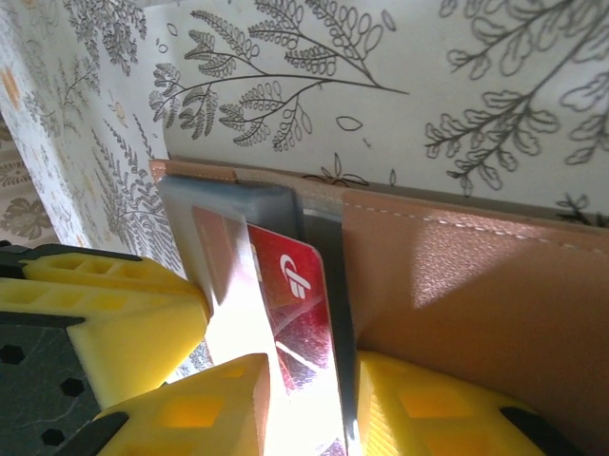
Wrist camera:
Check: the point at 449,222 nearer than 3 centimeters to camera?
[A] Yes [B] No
[B]
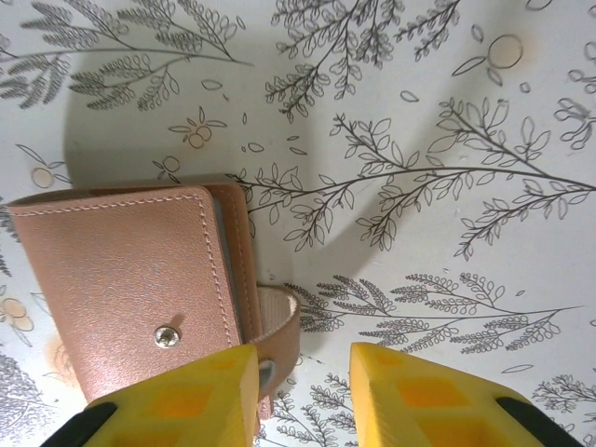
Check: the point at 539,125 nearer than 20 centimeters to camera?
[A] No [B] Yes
[B]
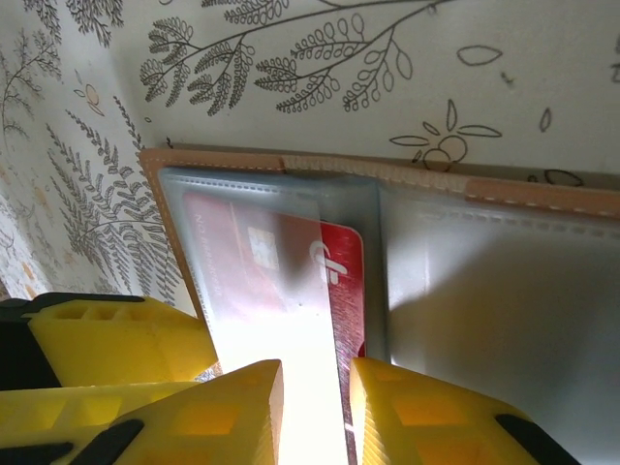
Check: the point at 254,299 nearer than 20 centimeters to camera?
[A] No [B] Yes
[B]
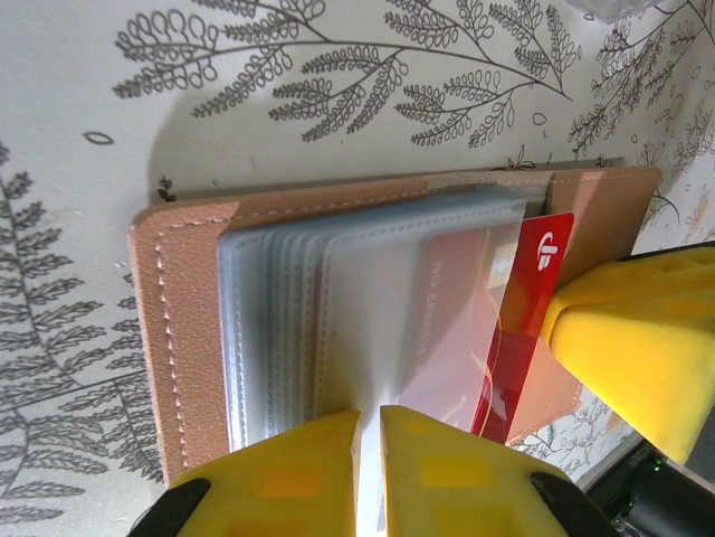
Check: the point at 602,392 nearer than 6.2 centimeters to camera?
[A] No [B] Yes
[A]
